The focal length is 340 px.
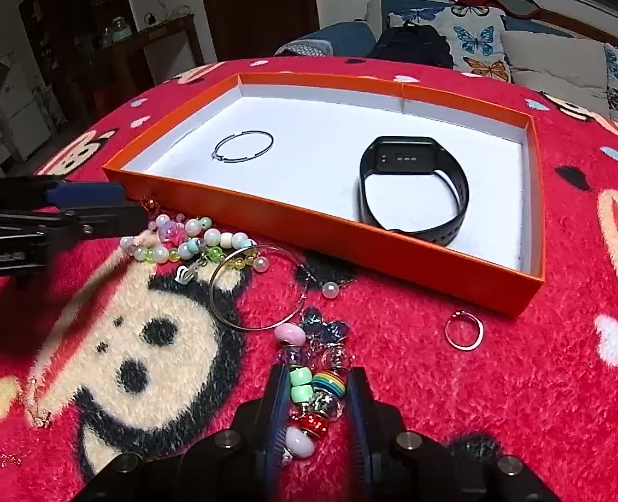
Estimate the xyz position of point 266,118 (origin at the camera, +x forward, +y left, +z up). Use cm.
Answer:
(30.2, 4.0, 12.7)

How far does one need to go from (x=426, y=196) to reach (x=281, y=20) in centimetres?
231.9

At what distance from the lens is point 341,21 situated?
1.721 meters

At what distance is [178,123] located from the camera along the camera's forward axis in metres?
0.288

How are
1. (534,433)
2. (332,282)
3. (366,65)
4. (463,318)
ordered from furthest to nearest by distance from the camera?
(366,65) > (332,282) > (463,318) > (534,433)

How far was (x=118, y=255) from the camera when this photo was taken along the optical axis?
19.8 cm

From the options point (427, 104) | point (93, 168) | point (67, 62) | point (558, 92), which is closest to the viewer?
point (427, 104)

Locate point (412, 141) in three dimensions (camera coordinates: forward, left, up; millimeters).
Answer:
(199, -65, 71)

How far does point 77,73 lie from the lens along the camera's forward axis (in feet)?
5.837

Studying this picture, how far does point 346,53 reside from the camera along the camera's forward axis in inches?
52.36

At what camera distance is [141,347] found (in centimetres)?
14.6

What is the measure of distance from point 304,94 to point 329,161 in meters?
0.128

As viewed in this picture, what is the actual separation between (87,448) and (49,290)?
12.9 centimetres

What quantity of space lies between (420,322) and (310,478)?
83mm

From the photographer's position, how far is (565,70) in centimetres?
108.0

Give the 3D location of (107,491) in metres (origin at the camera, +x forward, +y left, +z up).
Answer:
(0.050, 0.045, -0.051)

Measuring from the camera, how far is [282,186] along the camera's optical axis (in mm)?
220

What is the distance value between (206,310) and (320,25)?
7.238ft

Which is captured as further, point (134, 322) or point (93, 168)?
point (93, 168)

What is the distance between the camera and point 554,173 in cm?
21.3

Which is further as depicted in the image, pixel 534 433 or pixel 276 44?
pixel 276 44

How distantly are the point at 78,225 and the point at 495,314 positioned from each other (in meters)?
0.210

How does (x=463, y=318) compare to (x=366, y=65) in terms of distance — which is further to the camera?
(x=366, y=65)
